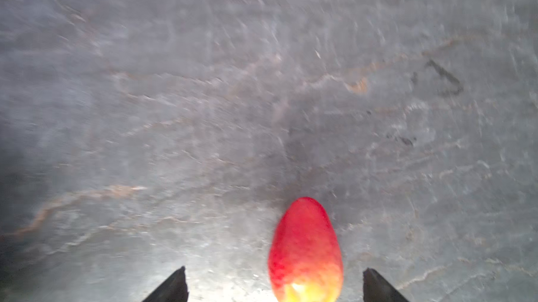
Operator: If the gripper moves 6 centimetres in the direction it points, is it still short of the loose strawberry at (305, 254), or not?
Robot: No
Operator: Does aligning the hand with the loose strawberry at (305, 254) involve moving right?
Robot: Yes
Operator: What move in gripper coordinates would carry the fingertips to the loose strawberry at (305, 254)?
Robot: Right by 2.4 centimetres, down by 2.6 centimetres and forward by 3.7 centimetres
